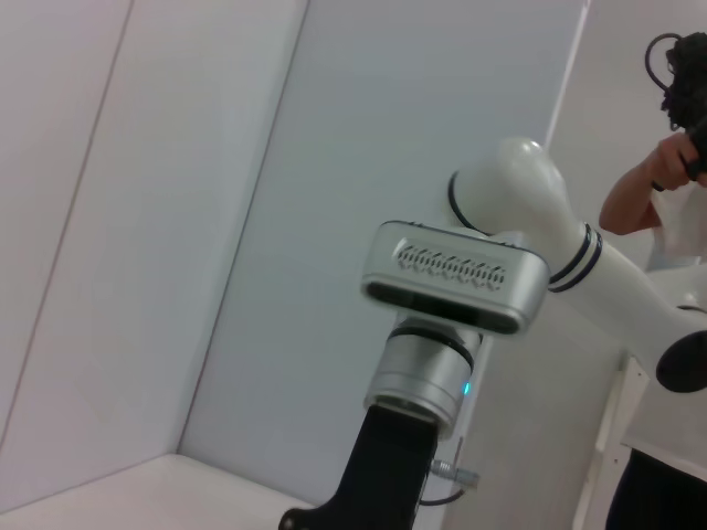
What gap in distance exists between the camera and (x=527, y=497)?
1.975m

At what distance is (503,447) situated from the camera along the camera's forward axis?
1984 millimetres

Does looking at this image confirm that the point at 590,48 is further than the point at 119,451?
Yes

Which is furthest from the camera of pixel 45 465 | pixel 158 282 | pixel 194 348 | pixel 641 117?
pixel 641 117

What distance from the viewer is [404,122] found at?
0.987m

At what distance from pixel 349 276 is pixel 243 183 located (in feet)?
0.685

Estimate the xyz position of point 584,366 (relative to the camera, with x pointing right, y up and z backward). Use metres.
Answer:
(0.694, -0.285, -1.975)

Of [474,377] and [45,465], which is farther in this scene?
[474,377]

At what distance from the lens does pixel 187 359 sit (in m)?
0.970

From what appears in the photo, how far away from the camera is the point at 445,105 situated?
0.976 metres

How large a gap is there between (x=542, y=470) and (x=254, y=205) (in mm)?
1368

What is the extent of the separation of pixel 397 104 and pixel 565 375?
4.155 feet

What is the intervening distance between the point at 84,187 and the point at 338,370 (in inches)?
18.20

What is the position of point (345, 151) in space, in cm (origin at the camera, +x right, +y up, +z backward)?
(-0.2, 17.4, -100.4)

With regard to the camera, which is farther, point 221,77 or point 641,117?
point 641,117

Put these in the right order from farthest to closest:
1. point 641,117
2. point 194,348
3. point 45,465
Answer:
point 641,117 > point 194,348 > point 45,465

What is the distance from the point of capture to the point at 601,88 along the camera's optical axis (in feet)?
6.220

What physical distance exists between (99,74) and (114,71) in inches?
0.87

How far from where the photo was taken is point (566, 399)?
6.486 feet

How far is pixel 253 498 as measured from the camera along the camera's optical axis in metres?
0.912

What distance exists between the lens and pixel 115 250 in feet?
2.418

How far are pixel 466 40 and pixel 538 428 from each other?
1342 mm

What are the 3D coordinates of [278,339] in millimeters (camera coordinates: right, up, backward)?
(-101, -107, -1003)
